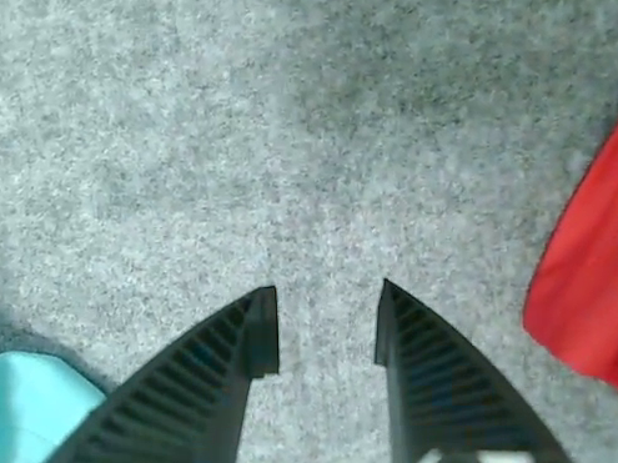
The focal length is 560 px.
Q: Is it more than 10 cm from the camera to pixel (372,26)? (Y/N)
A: Y
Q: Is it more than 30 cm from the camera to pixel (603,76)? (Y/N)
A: N
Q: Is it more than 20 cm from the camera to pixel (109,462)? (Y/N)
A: N
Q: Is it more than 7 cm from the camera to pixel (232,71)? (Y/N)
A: Y
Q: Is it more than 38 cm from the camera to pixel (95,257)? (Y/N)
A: N
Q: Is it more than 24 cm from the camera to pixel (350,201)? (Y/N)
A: N
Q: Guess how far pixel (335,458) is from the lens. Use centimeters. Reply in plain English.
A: Pixel (335,458) appears at a camera distance of 21.2 cm.
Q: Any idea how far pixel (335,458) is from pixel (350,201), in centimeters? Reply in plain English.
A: The estimated distance from pixel (350,201) to pixel (335,458) is 9.7 cm.
